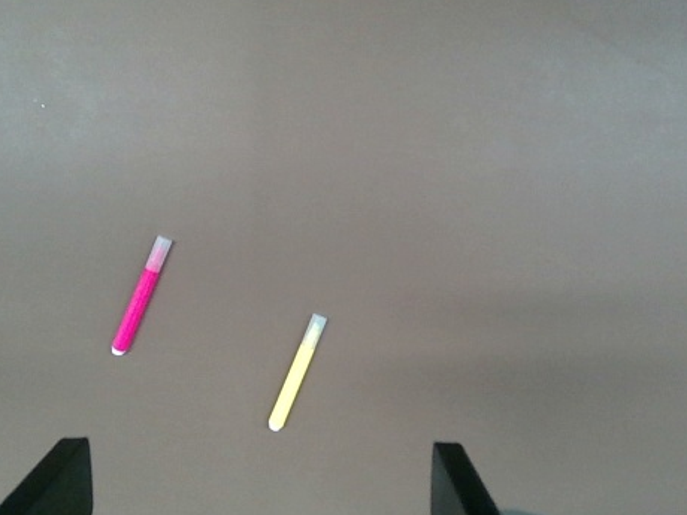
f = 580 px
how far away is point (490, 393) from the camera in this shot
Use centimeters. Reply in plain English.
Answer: Relative to the camera, point (490, 393) sits at a depth of 63.6 cm.
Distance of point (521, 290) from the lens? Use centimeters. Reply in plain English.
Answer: Point (521, 290) is at a depth of 62.1 cm.
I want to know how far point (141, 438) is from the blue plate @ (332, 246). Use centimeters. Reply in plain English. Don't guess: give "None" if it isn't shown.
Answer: None
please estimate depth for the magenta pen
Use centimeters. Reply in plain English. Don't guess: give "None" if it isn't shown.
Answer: From the viewpoint of this photo, the magenta pen is 58.4 cm away.
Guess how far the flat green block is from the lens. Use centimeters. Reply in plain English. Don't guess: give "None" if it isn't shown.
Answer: None
